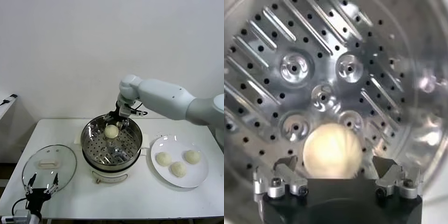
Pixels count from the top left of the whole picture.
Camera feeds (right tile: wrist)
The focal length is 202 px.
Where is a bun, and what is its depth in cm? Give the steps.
Position in the image: (333, 150)
Opposite edges: (303, 151), (362, 151)
Size in the image = 362 - 303 = 59 px
True size ≈ 7.2 cm
Depth = focal length × true size / size in the image = 202 × 7.2 / 59 = 24.7 cm
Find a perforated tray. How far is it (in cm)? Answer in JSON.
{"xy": [311, 85], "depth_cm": 25.0}
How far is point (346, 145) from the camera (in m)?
0.23
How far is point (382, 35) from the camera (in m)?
0.26
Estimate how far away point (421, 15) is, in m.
0.23
